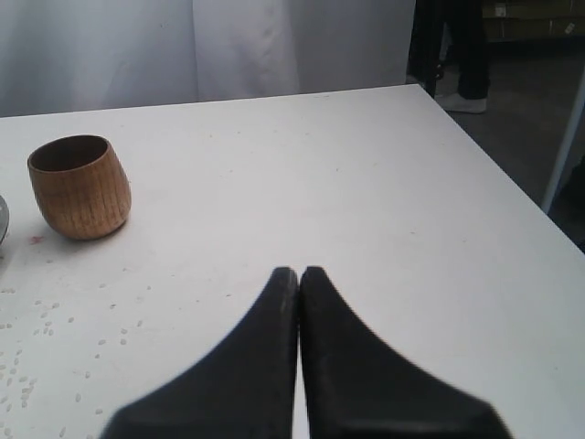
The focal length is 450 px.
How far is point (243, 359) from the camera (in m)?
0.075
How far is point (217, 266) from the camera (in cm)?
38.6
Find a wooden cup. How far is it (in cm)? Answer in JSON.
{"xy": [78, 177], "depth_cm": 38.0}
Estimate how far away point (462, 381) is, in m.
0.295
